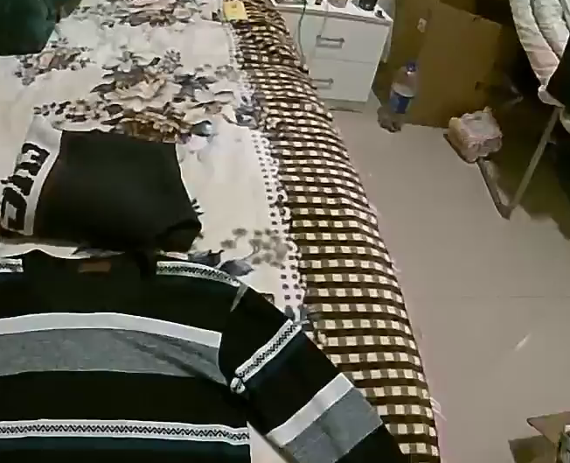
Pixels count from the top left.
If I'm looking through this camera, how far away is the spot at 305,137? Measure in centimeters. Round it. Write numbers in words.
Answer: one hundred fifteen centimetres
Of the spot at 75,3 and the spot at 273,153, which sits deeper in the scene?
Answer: the spot at 75,3
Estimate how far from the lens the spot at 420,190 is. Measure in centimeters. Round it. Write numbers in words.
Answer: one hundred ninety-nine centimetres
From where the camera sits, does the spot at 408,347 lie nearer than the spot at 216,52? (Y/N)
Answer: Y
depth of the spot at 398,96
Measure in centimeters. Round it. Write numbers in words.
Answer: two hundred ten centimetres
